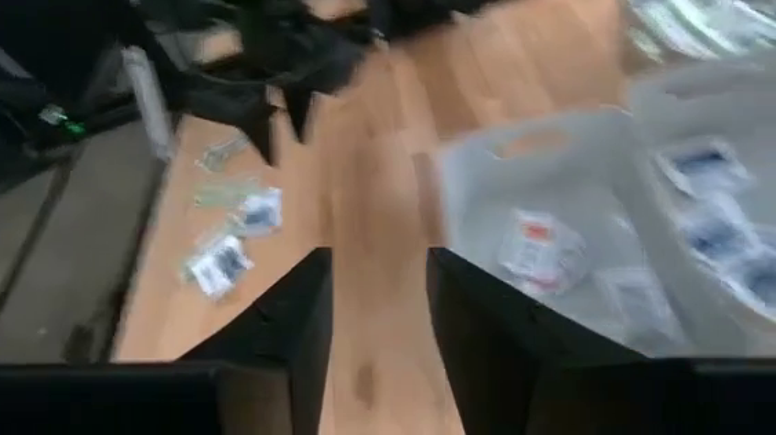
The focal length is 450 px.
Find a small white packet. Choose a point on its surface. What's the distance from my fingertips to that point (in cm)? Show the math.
Where the fingertips would meet: pixel (387, 263), depth ≈ 10.9 cm
Small white packet: pixel (700, 165), depth ≈ 34.7 cm
Ahead = object depth - fingertip depth = 34.7 - 10.9 = 23.8 cm
Right of the fingertips ≈ 27.0 cm
Down from the fingertips ≈ -3.6 cm
Total distance = √(ahead² + right² + down²) = √(23.8² + 27.0² + (-3.6)²) = 36.2 cm
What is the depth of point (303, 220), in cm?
45.6
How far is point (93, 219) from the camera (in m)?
1.961
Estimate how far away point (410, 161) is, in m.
0.459
